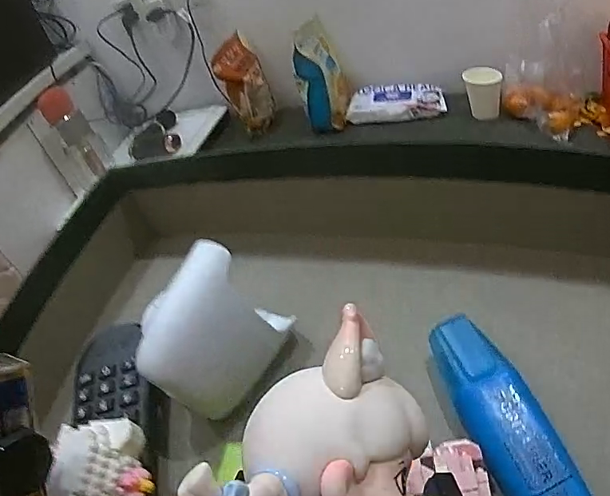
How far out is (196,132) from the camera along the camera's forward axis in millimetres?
1086

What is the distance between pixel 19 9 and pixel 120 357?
1.121 m

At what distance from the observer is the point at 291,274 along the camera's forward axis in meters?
0.241

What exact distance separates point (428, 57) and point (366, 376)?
986mm

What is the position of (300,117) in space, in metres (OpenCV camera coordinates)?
(-0.013, -0.291, 1.063)

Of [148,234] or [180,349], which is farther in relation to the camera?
[148,234]

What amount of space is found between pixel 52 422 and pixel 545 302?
0.803 feet

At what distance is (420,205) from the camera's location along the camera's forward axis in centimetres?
21.6

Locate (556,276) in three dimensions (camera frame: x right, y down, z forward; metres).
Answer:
(0.109, 0.008, 0.196)

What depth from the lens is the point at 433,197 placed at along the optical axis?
211 mm

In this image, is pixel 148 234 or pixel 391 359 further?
pixel 148 234

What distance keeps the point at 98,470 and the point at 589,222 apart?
21.1 cm

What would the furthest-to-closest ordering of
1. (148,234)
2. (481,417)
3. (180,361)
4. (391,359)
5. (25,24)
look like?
(25,24), (148,234), (391,359), (180,361), (481,417)

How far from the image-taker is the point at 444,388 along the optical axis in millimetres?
174

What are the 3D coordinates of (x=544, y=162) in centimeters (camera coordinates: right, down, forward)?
(9.4, -3.9, 18.1)

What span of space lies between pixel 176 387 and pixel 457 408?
0.327 ft

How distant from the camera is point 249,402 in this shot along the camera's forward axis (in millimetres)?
193

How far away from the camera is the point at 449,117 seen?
91.7cm

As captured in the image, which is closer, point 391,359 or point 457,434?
point 457,434

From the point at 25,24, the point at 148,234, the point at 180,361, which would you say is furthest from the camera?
the point at 25,24

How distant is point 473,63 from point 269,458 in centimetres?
100.1

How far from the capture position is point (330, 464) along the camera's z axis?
0.081 m

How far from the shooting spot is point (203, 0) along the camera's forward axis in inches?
38.36
